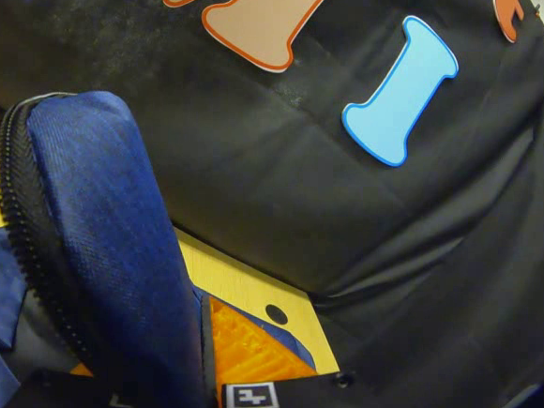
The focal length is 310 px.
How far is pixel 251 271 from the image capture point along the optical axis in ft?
1.912

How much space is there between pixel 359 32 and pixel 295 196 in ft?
1.051

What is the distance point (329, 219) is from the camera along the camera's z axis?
0.544 metres

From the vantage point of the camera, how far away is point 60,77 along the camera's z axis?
0.311m

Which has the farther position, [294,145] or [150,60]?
[294,145]

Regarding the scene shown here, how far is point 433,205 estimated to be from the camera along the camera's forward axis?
60.6cm

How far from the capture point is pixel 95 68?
1.047ft

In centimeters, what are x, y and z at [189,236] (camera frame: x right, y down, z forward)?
(-14.5, 6.9, 52.4)

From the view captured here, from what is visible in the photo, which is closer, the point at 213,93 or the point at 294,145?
the point at 213,93

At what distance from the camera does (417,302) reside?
0.775 metres

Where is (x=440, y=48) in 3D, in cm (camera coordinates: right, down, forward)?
(34.5, -30.8, 43.6)

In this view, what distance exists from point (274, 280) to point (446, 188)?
43.8 centimetres

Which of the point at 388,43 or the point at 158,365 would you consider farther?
the point at 388,43

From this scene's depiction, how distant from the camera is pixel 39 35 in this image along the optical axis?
262 mm

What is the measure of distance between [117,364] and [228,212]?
17.28 inches

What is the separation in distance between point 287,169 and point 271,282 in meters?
0.278

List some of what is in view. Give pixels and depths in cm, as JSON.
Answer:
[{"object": "black zipper", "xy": [20, 220], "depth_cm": 4.4}]

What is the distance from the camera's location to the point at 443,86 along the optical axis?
47.1 cm
